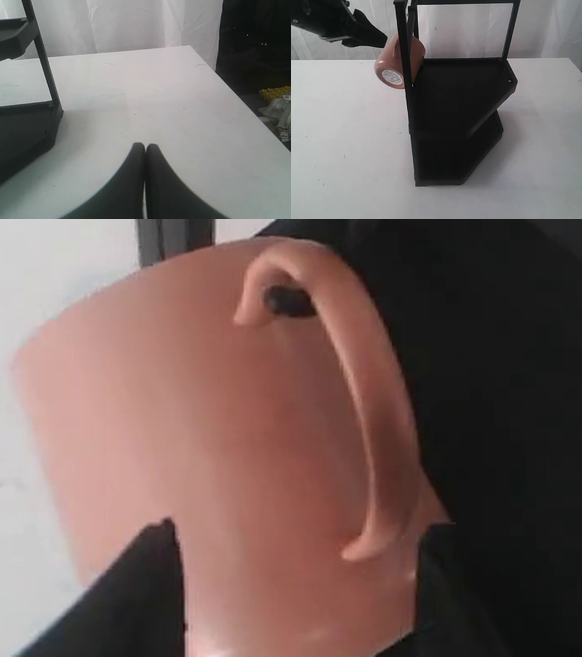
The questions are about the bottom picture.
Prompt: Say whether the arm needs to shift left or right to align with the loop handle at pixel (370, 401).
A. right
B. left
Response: A

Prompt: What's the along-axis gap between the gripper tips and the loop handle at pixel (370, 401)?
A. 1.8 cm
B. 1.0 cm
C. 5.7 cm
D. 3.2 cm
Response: D

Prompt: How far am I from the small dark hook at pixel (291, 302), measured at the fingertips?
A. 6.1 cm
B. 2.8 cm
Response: A

